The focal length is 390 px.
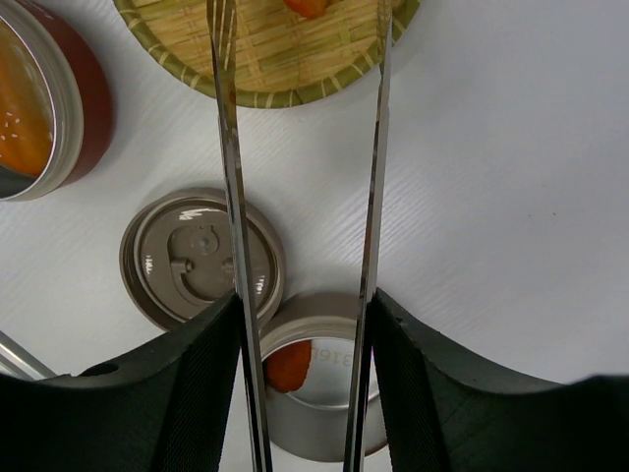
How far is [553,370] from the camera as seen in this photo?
295 millimetres

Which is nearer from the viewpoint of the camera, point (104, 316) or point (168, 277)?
point (168, 277)

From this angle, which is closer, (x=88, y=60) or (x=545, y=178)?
(x=88, y=60)

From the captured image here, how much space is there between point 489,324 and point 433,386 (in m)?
0.243

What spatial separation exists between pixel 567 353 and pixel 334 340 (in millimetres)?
177

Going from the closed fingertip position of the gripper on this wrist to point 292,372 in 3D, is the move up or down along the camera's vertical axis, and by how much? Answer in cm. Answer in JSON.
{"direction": "down", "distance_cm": 8.0}

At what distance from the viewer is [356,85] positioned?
0.759ft

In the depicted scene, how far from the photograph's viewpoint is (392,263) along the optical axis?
0.272m

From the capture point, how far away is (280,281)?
0.274 metres

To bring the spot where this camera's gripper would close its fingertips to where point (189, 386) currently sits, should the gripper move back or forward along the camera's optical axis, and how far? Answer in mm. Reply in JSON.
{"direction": "back", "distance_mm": 71}

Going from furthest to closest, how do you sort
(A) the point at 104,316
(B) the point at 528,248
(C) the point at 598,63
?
(A) the point at 104,316 > (B) the point at 528,248 > (C) the point at 598,63

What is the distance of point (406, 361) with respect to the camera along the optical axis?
0.089 metres

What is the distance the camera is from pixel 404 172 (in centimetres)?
24.8

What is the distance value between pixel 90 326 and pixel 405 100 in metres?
0.296

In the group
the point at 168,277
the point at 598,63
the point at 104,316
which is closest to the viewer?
the point at 598,63

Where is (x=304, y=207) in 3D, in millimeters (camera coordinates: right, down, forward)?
(-7, -21, 262)

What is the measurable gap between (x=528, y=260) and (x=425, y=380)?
227 millimetres

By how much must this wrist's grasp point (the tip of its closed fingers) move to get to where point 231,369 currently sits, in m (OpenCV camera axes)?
(-0.022, 0.019, -0.032)

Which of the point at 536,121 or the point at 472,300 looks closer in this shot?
the point at 536,121

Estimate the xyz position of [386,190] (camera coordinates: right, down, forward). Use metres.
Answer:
(0.048, -0.032, 0.253)

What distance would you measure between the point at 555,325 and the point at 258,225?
22.8 centimetres

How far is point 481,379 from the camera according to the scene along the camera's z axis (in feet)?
0.221

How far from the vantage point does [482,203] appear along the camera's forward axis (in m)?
0.252

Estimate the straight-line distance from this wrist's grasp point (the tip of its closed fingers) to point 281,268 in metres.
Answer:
0.123

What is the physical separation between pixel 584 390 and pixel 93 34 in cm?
28.9

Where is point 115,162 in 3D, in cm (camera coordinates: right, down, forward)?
(-13.6, -5.2, 26.1)

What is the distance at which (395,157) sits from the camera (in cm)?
24.5
